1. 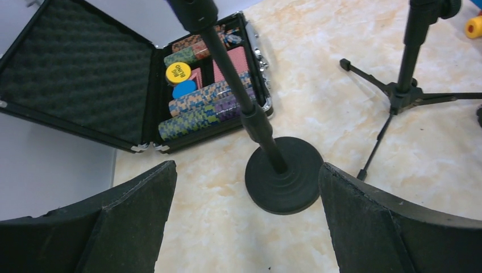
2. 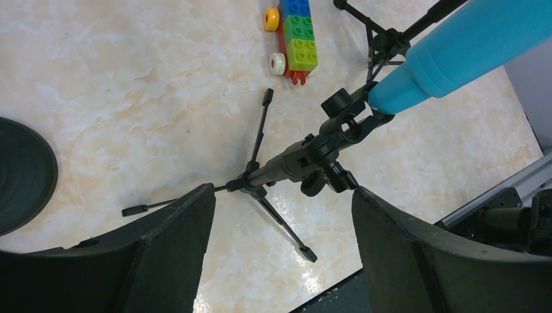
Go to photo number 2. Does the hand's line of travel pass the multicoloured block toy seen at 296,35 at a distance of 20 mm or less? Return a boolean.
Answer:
False
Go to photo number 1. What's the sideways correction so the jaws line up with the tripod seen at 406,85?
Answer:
Should be 187 mm to the right.
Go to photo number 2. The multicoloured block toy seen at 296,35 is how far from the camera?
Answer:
The depth is 338 mm.
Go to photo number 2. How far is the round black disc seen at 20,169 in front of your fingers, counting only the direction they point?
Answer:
Around 67 mm to go.
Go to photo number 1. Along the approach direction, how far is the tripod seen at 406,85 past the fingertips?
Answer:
The tripod seen at 406,85 is 145 mm ahead.
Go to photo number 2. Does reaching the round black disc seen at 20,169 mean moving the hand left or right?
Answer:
Left, that's it.
